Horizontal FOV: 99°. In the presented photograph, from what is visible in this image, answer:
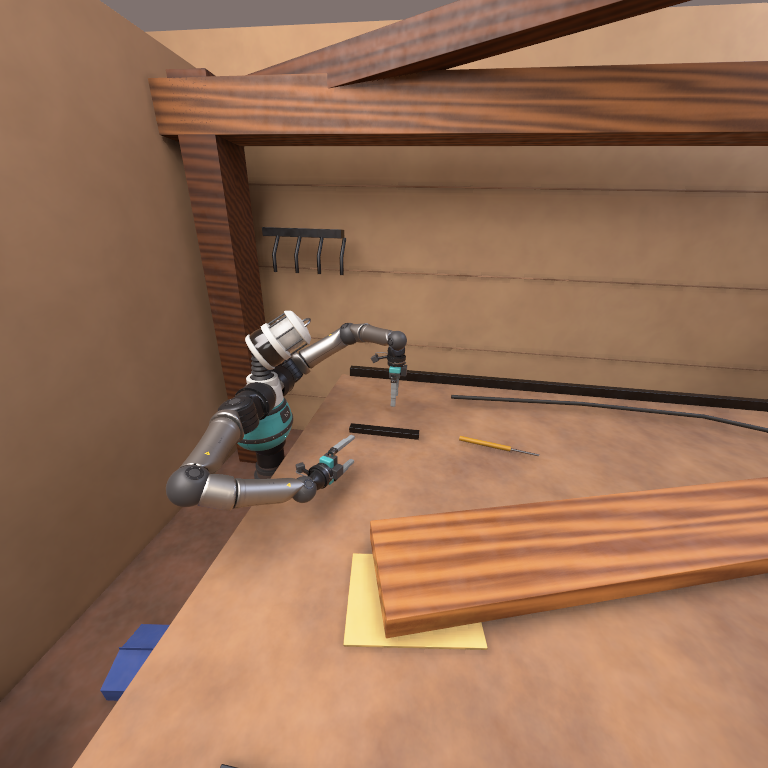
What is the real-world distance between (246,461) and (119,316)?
1.304 m

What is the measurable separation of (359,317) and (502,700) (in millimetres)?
2125

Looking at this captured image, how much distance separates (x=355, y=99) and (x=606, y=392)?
6.019ft

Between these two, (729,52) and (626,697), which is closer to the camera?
(626,697)

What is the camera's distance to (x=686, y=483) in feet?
3.607

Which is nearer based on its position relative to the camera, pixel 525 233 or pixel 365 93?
pixel 365 93

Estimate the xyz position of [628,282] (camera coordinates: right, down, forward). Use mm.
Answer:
(1517, -630, 2034)

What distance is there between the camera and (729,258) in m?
1.919

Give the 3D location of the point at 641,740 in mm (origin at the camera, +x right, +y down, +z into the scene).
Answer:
(415, 575, 528)

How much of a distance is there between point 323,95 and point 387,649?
202.1 centimetres

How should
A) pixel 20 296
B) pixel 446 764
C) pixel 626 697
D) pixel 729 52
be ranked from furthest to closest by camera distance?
pixel 729 52 > pixel 20 296 > pixel 626 697 > pixel 446 764

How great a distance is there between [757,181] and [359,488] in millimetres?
2625

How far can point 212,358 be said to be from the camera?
2.197 meters

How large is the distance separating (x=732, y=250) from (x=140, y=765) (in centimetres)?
307.9

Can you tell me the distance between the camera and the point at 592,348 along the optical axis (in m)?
2.237

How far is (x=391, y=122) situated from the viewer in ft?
4.865

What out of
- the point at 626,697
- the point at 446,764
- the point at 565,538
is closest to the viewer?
the point at 446,764

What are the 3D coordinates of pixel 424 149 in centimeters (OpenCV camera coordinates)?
(23.7, -137.3, 191.9)

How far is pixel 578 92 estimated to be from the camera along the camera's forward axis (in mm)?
1351

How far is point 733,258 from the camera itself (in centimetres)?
191.6

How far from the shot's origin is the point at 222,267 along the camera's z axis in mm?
1870

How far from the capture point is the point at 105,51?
1351mm
